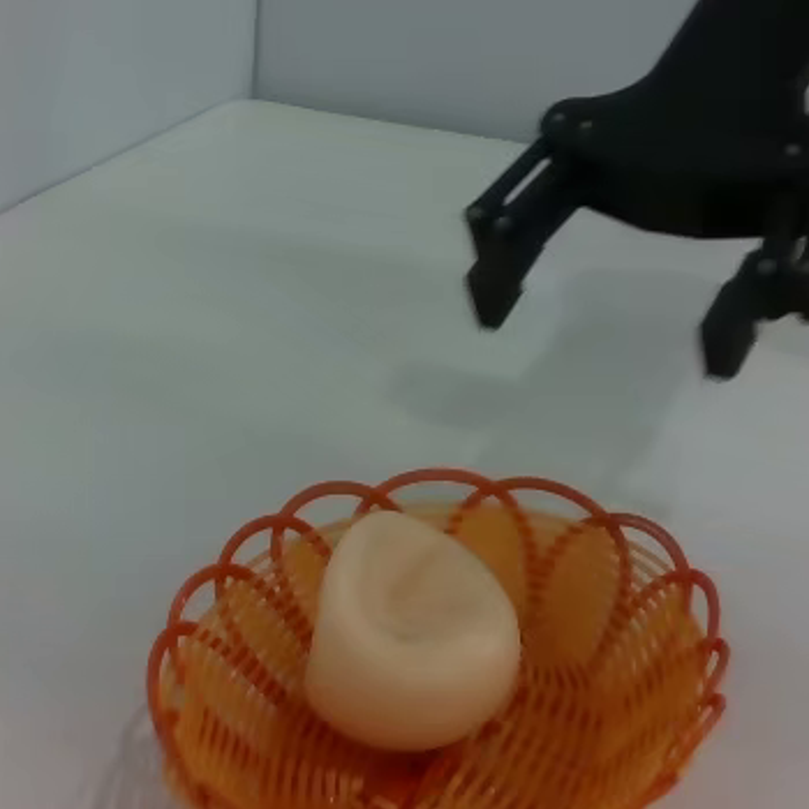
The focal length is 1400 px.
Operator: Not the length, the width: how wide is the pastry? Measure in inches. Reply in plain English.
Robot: I'd estimate 2.1 in.
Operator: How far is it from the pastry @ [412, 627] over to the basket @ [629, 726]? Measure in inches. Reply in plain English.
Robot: They're about 2.3 in apart.
